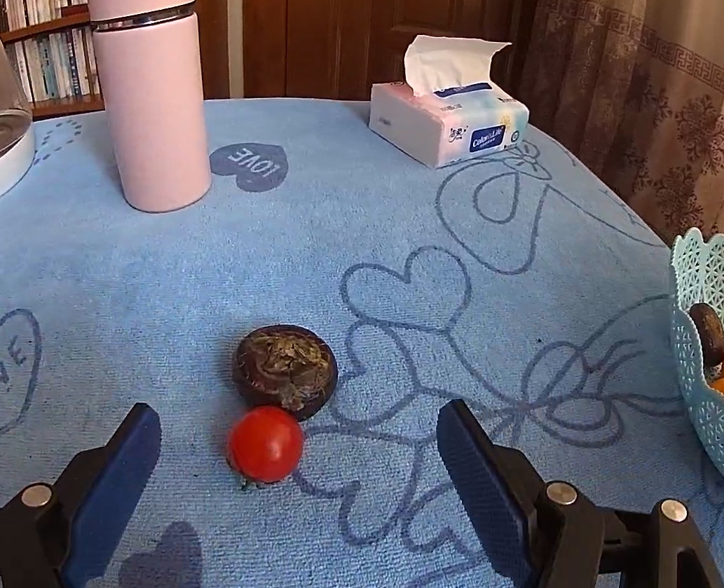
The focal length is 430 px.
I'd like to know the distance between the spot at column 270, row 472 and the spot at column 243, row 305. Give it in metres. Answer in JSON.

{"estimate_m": 0.092}

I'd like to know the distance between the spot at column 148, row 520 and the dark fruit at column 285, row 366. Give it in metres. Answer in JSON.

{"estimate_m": 0.079}

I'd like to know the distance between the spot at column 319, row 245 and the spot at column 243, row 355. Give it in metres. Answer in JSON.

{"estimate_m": 0.097}

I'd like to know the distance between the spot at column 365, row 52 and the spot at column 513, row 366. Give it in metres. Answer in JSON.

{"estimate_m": 1.118}

